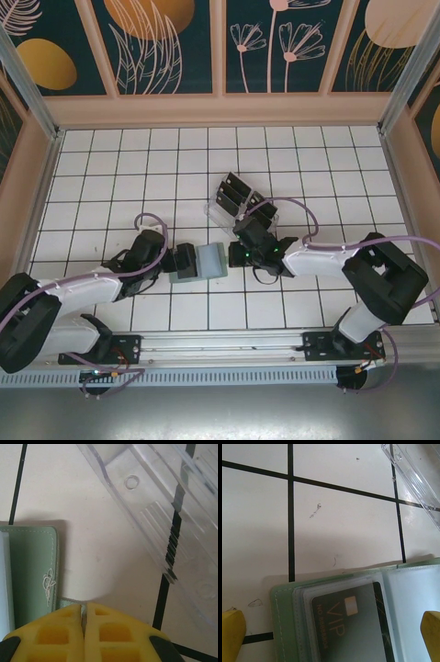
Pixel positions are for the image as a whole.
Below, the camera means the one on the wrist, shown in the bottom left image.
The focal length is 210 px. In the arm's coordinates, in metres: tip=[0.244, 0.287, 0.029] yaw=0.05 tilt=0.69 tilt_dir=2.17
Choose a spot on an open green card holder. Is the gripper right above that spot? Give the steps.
Open green card holder: pixel (30, 569)
Going straight down, the gripper lands at: (97, 607)
Error right in the picture: about -0.042 m
Error up in the picture: about 0.021 m
Picture right, in the arm's axes = (cos(yaw), sin(yaw)) = (cos(0.05), sin(0.05)) = (0.999, 0.050)
Picture up, in the arm's axes = (-sin(yaw), cos(yaw)) = (-0.050, 0.999)
Move = error right * picture right + error up * picture up = -0.042 * (0.999, 0.050) + 0.021 * (-0.050, 0.999) = (-0.043, 0.019) m
New position = tip + move = (0.244, 0.287) + (-0.043, 0.019) = (0.201, 0.306) m
Distance to move = sqrt((-0.043)^2 + 0.019^2) = 0.047 m
Lined up (within 0.02 m)? 0.047 >= 0.02, so no
